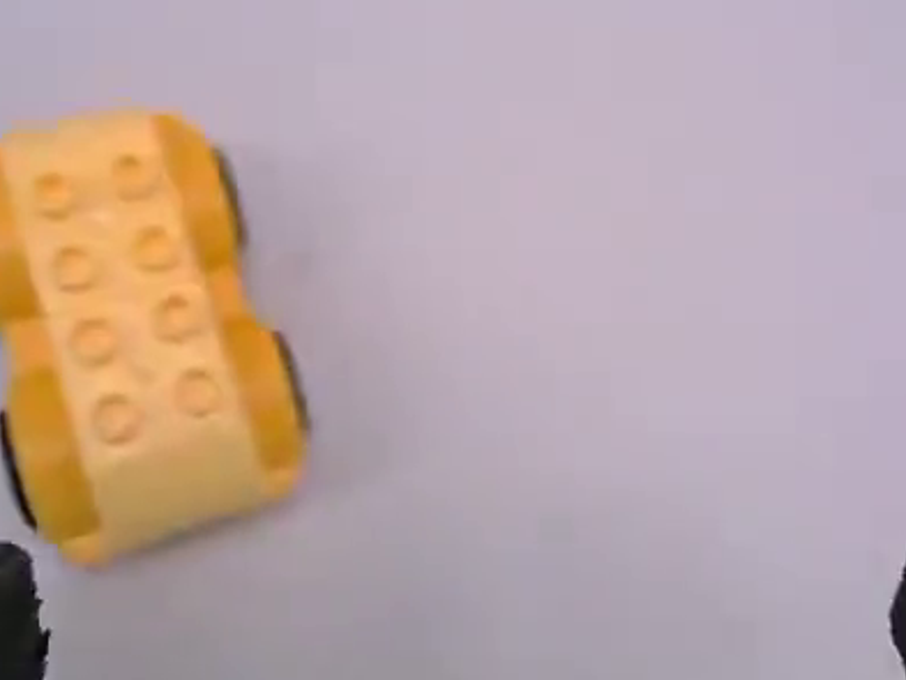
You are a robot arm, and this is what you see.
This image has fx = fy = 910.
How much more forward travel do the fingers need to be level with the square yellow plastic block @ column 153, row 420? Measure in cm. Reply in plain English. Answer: Depth-wise, along the approach, the square yellow plastic block lies in front of the fingers by 7.6cm.
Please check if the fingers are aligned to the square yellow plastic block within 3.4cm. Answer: No.
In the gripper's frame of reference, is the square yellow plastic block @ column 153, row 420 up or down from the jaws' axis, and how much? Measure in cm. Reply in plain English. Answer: For the arm to point straight at the square yellow plastic block @ column 153, row 420, its up/down shift in the end effector's frame is 3.4cm down.
